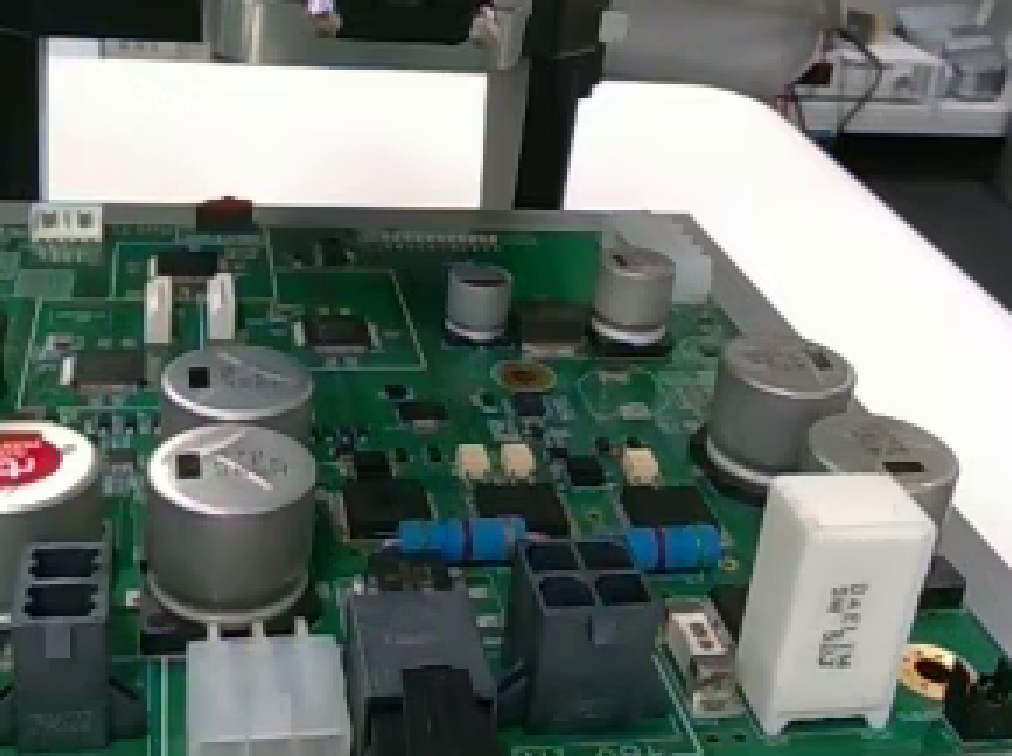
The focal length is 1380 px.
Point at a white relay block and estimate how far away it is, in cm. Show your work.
Position in the image: (838, 586)
Opposite edges: (812, 720), (860, 476)
Size in the image = √((860 - 812)² + (720 - 476)²) = 249 px
Real size ≈ 2.5 cm
Depth = focal length · real size / size in the image = 1380 · 2.5 / 249 = 13.9 cm
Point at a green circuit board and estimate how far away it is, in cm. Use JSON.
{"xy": [400, 288], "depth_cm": 23.1}
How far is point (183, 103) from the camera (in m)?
0.767
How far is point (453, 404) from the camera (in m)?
0.196
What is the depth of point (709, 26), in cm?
218.4
